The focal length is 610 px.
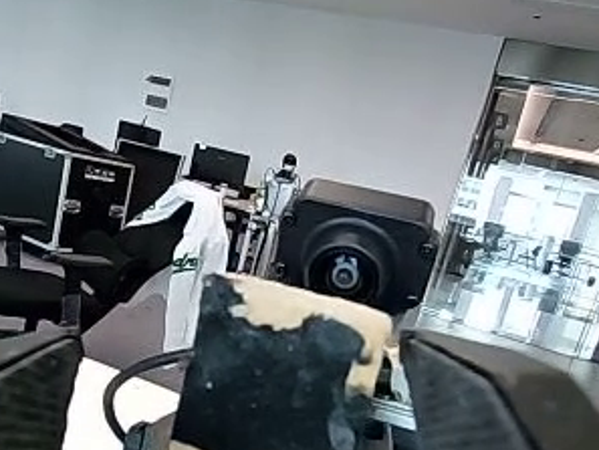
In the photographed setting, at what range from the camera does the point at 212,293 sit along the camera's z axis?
0.110 meters

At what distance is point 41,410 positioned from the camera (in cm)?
7.4

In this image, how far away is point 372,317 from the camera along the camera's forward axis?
0.362 feet

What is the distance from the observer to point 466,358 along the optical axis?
0.257 ft

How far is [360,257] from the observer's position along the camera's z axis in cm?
21.2

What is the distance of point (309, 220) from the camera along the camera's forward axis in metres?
0.218

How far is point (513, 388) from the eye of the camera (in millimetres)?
70

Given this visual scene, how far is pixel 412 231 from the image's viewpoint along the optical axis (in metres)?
0.214
